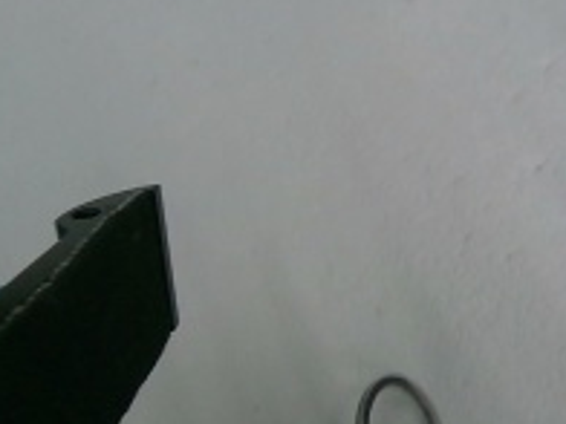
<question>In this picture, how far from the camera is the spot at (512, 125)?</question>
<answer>198 mm</answer>
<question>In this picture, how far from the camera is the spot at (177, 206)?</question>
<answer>192 mm</answer>
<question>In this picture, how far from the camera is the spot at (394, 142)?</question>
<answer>197 mm</answer>
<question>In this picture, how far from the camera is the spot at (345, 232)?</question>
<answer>185 mm</answer>
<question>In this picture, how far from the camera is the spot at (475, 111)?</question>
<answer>200 mm</answer>
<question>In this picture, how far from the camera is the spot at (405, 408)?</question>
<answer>163 mm</answer>
